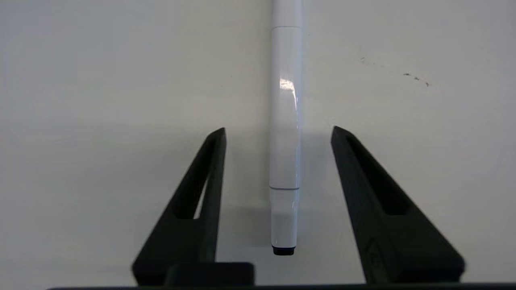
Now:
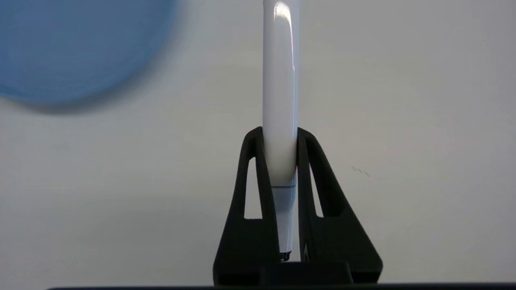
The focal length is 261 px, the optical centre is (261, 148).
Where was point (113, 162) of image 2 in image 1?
[44, 63]
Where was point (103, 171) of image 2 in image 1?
[32, 78]
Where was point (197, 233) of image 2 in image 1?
[169, 165]
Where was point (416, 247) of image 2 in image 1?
[485, 191]
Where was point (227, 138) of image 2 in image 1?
[208, 26]
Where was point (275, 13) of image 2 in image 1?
moved
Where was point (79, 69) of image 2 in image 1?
out of view
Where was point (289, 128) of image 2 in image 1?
moved
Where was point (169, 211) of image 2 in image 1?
[128, 134]
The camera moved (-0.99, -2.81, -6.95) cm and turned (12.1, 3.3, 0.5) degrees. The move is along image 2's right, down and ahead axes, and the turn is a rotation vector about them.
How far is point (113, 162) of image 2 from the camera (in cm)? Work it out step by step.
Same point in image 1: (44, 63)
Lens distortion: small
With the camera's turn undone = (44, 63) rotated by (-12.1, -3.3, -0.5) degrees = (28, 120)
Parallax in x = 28 - 113 = -85 px
Pixels from centre = 28 - 261 = -233 px
Depth = (focal length * move right - pixels from centre * move ahead) / parallax = (261 * (-0.99) - (-233) * (-6.95)) / (-85) = (-258.39 - 1619.35) / (-85) = -1877.74 / (-85) = 22.1 cm
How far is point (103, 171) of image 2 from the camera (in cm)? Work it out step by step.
Same point in image 1: (32, 78)
Lens distortion: small
With the camera's turn undone = (32, 78) rotated by (-12.1, -3.3, -0.5) degrees = (12, 135)
Parallax in x = 12 - 103 = -91 px
Pixels from centre = 12 - 261 = -249 px
Depth = (focal length * move right - pixels from centre * move ahead) / parallax = (261 * (-0.99) - (-249) * (-6.95)) / (-91) = (-258.39 - 1730.55) / (-91) = -1988.94 / (-91) = 21.9 cm
